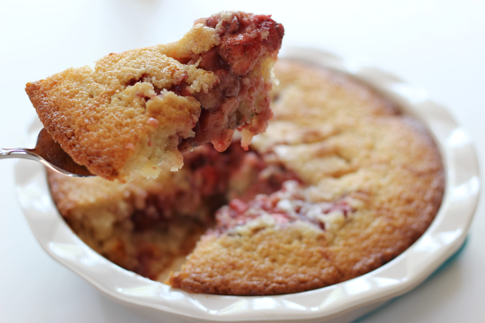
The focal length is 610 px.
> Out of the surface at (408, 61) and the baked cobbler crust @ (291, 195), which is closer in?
the baked cobbler crust @ (291, 195)
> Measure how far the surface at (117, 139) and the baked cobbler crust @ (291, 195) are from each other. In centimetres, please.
11.8 centimetres
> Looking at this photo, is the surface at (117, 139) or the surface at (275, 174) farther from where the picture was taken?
the surface at (275, 174)
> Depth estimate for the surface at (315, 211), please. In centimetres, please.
33.8 centimetres
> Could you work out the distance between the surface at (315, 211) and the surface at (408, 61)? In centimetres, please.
20.9 centimetres
